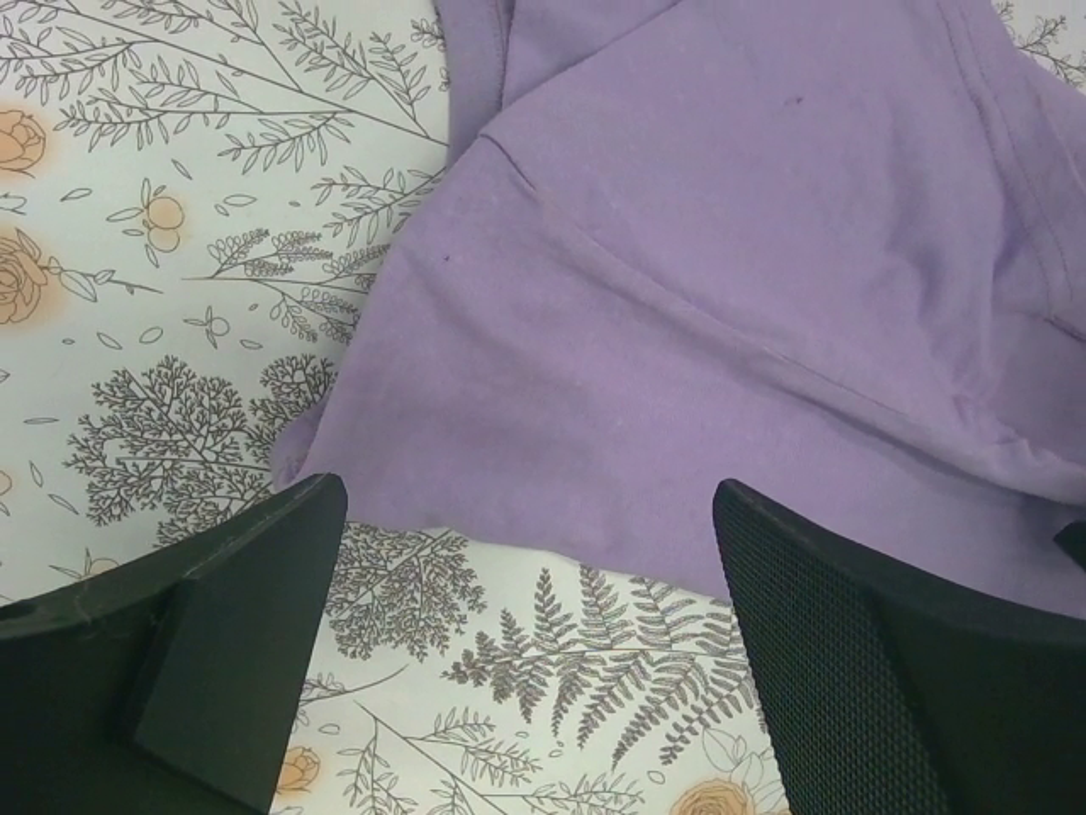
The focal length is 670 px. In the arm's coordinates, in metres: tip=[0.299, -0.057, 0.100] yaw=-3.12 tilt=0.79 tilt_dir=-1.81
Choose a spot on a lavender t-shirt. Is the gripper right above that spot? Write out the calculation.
Lavender t-shirt: at (755, 241)
Going straight down, the gripper lands at: (472, 445)
Gap right in the picture ≈ 0.104 m
Gap up in the picture ≈ 0.070 m
Picture right, in the arm's axes = (cos(yaw), sin(yaw)) = (cos(-3.12), sin(-3.12)) = (-1.000, -0.022)
Picture up, in the arm's axes = (-sin(yaw), cos(yaw)) = (0.022, -1.000)
Move = gap right × picture right + gap up × picture up = 0.104 × (-1.000, -0.022) + 0.070 × (0.022, -1.000) = (-0.102, -0.072) m
Goal = tip + move = (0.299, -0.057) + (-0.102, -0.072) = (0.197, -0.129) m
Length of the move = √((-0.102)² + (-0.072)²) = 0.125 m
Lined up (within 0.02 m)? 0.125 ≥ 0.02, so no
